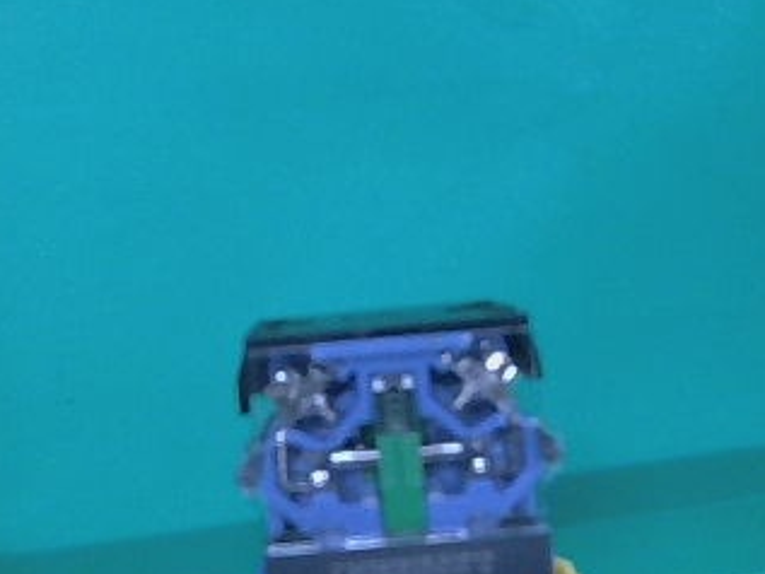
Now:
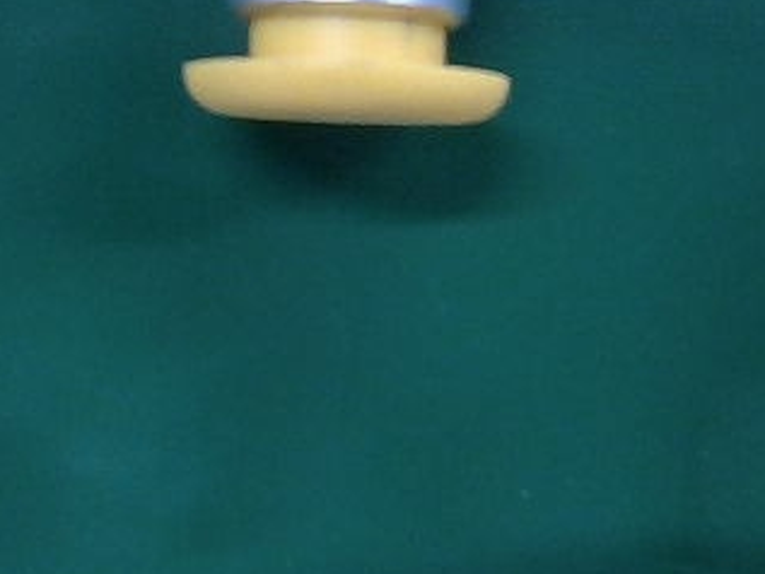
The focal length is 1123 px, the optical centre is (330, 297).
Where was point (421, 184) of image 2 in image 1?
out of view
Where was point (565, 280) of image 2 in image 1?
out of view
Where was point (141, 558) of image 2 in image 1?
out of view
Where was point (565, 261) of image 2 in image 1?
out of view
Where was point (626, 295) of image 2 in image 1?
out of view
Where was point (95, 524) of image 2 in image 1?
out of view
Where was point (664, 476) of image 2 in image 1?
out of view
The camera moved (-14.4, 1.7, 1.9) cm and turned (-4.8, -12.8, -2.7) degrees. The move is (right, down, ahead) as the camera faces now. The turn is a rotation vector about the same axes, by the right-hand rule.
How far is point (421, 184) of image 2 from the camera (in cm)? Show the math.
In image 1: out of view, so can't triangulate
Depth ~ 15.3 cm
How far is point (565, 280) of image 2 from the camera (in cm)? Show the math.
In image 1: out of view, so can't triangulate
Depth ~ 15.7 cm
